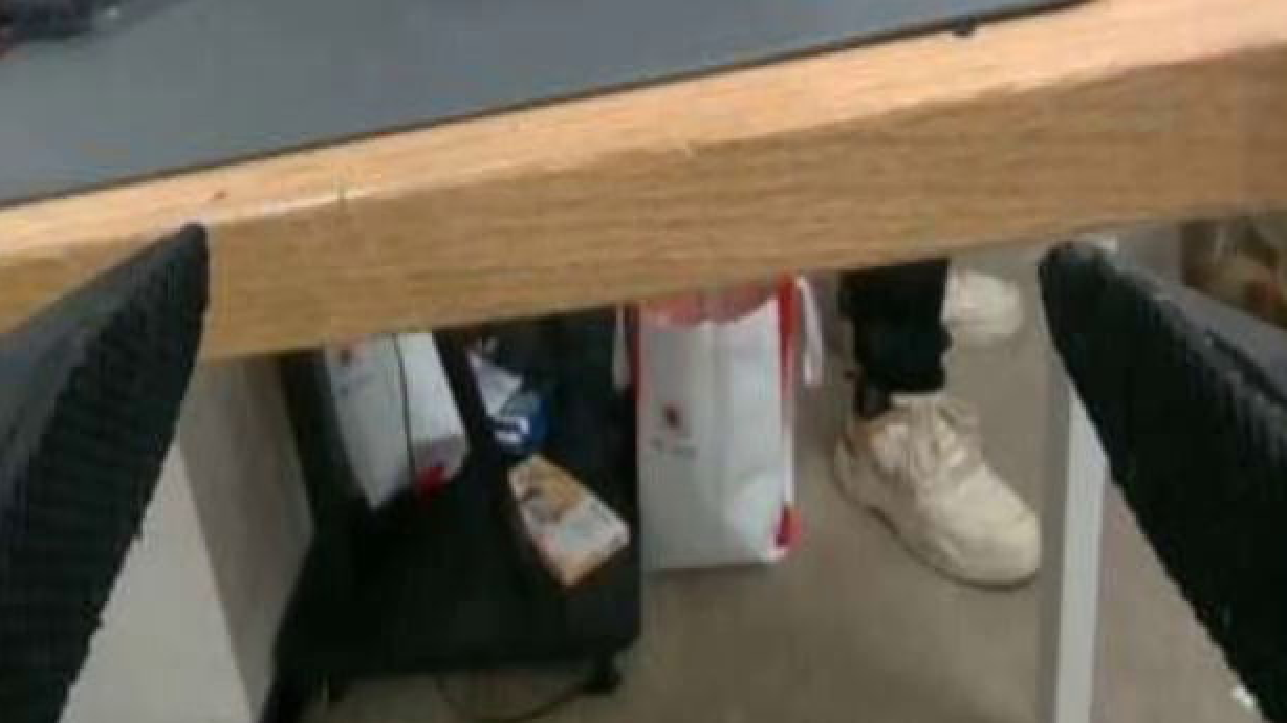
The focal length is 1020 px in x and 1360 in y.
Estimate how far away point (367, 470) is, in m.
1.29
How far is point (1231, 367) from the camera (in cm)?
9.2
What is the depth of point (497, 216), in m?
0.19
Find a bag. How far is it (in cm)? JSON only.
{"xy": [717, 355], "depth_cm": 121.6}
